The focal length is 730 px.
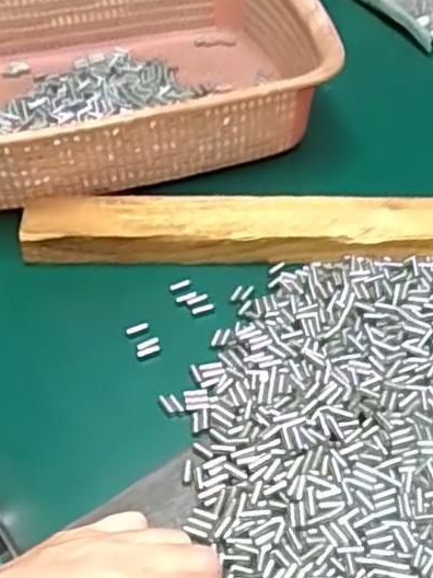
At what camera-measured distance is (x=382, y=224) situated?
468 mm

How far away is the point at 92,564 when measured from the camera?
27.5cm

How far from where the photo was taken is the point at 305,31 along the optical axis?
1.825 ft

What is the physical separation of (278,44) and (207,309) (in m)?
0.249

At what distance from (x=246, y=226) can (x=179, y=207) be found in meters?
0.047

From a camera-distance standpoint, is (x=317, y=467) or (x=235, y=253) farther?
(x=235, y=253)

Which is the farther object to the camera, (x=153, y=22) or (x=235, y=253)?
(x=153, y=22)

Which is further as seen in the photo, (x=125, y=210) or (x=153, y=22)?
(x=153, y=22)

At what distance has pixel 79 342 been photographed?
495mm

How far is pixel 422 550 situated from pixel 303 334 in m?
0.147

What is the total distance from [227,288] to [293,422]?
118 mm

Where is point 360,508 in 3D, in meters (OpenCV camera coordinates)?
(0.071, 0.108, 0.343)

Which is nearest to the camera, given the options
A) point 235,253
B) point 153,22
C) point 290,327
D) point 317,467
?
point 317,467

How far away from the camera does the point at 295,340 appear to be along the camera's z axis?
41.8cm

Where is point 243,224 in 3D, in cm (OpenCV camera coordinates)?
(1.8, -3.8, 47.8)

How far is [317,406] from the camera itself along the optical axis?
38.2 cm

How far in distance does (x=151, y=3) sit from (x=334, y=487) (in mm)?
447

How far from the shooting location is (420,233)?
46.2 centimetres

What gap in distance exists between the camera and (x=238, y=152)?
1.755 ft

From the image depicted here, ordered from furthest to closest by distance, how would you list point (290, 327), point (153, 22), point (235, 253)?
point (153, 22) → point (235, 253) → point (290, 327)

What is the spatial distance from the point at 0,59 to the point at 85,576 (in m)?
0.477

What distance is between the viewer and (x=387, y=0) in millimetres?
688

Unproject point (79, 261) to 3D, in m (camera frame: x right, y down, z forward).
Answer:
(-0.087, -0.015, 0.494)
